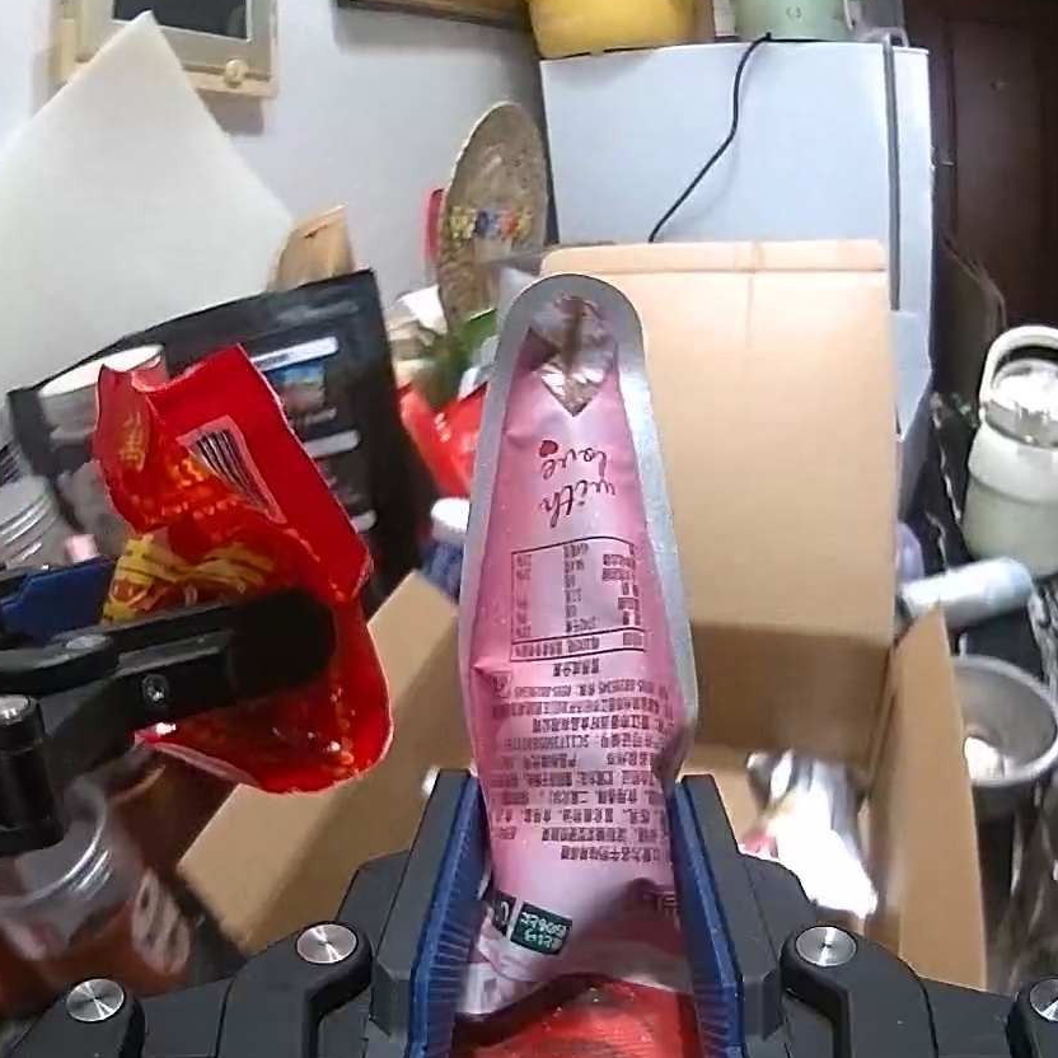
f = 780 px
If this were one lens of a stereo pair, which would show the smaller disparity between left and right images: the white kettle or the tall pink snack pouch?
(A) the tall pink snack pouch
(B) the white kettle
(B)
If this photo were flipped upside down, would the tall pink snack pouch appear above the white kettle?
(A) yes
(B) no
(A)
If this scene were split into depth-ordered layers for compositing, would the layer for the tall pink snack pouch sit below the layer for the white kettle?
(A) yes
(B) no
(B)
To help someone find the tall pink snack pouch, should I tell them to look right of the white kettle in the image?
(A) no
(B) yes
(A)
Which way should I push the white kettle to get it closer to the tall pink snack pouch: left or right, from the camera's view?
(A) left
(B) right
(A)
